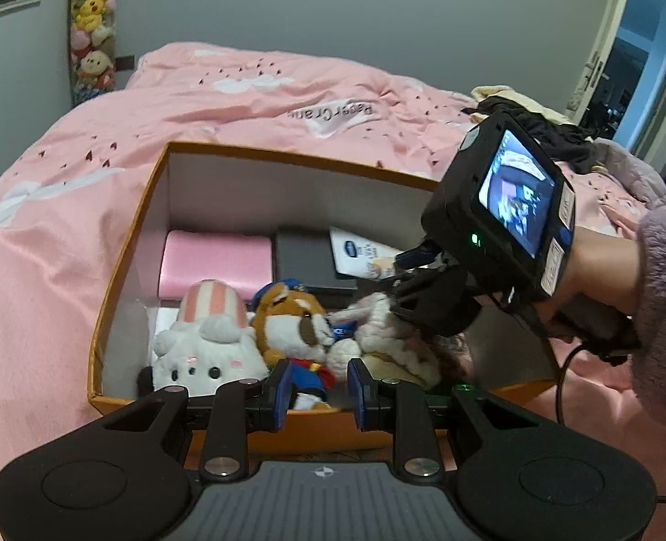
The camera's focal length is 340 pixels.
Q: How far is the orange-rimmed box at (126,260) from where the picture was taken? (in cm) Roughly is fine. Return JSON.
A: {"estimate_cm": 17}
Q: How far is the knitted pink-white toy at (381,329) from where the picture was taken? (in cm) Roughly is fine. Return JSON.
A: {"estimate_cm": 24}
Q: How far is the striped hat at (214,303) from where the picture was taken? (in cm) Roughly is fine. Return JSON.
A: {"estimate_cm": 22}
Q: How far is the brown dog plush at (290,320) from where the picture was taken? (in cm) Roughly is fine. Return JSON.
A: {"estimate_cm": 23}
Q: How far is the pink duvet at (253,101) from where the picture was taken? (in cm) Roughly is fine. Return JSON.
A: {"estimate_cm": 56}
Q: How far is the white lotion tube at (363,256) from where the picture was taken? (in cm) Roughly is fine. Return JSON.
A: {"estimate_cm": 32}
